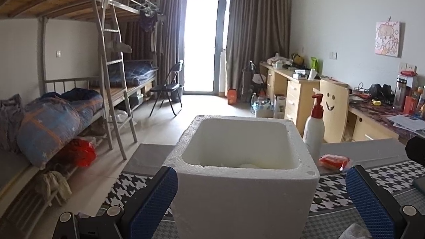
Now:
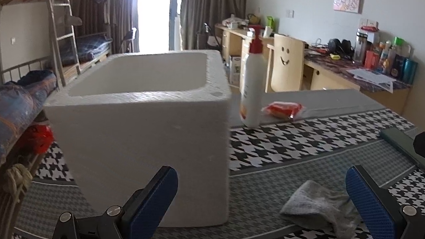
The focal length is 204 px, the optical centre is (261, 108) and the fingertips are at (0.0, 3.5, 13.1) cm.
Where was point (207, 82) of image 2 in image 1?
[299, 161]
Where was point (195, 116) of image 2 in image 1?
[295, 187]
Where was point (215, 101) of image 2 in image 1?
[311, 179]
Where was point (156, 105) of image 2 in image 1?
[272, 181]
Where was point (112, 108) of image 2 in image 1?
[235, 180]
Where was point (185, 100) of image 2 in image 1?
[292, 178]
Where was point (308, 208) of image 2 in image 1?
out of view
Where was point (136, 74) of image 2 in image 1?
[225, 138]
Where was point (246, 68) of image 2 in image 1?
[307, 129]
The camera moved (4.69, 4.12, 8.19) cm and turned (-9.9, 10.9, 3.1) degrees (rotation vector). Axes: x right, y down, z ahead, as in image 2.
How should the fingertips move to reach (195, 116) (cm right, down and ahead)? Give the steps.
Match in image 1: (295, 187)
Lens distortion: too large to triangulate
Estimated depth ~ 13.5 cm
Right of the camera ~ -4.5 cm
Down from the camera ~ 0.6 cm
Offset = (right, down, depth) - fingertips = (-4.5, 0.6, 13.5) - (0.0, 3.5, 13.1) = (-4.5, -2.9, 0.4) cm
Is that point where the fingertips would close? no
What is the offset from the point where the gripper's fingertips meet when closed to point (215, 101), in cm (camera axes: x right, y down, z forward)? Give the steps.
Match in image 1: (311, 179)
Lens distortion: too large to triangulate
Estimated depth ~ 13.5 cm
Right of the camera = (x - centre x) * depth / focal length = (215 - 261) * 13.5 / 204 = -3.0 cm
Down from the camera = (y - centre y) * depth / focal length = (101 - 108) * 13.5 / 204 = -0.5 cm
Offset = (right, down, depth) - fingertips = (-3.0, -0.5, 13.5) - (0.0, 3.5, 13.1) = (-3.0, -4.0, 0.4) cm
Is that point where the fingertips would close? no
